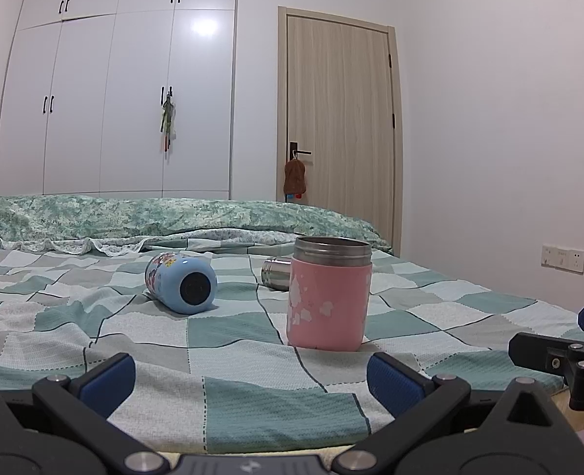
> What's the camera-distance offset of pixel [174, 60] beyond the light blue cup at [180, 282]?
Approximately 1.7 metres.
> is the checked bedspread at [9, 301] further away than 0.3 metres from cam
Yes.
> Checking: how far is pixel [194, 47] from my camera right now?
Approximately 2.2 metres.
